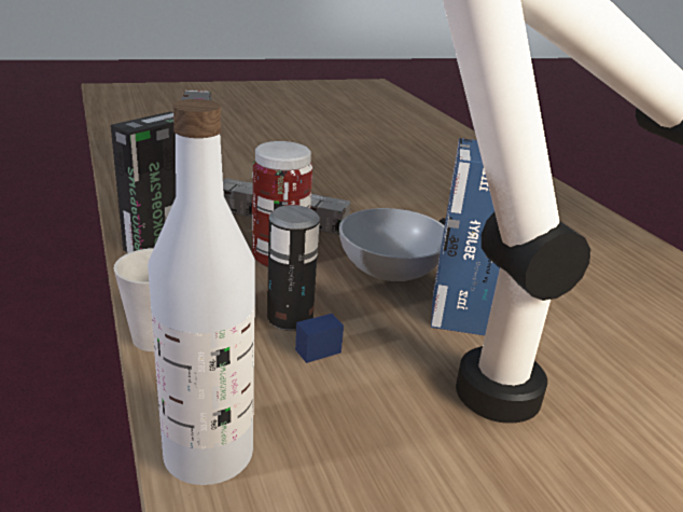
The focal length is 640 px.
<question>The point at (x=469, y=271) is it farther from camera than the bowl @ (x=392, y=241)?</question>
<answer>No.</answer>
<question>How far is the box @ (x=463, y=251) from where the picture was taken? Answer in cm. Answer in a sentence.</question>
<answer>I'd say 69.2 centimetres.</answer>
<question>Quick one: depth of the block @ (x=319, y=337)? Answer in cm. Answer in a sentence.</question>
<answer>It's about 66.2 centimetres away.</answer>
<question>Need the camera-distance difference: the point at (x=318, y=199) minus the point at (x=484, y=264). Answer in cm. Tell me briefly.</question>
<answer>About 25.5 centimetres.</answer>
<question>In terms of distance to the camera, which is greater: the point at (x=632, y=36) or the point at (x=548, y=362)? Answer in a sentence.</question>
<answer>That would be the point at (x=548, y=362).</answer>
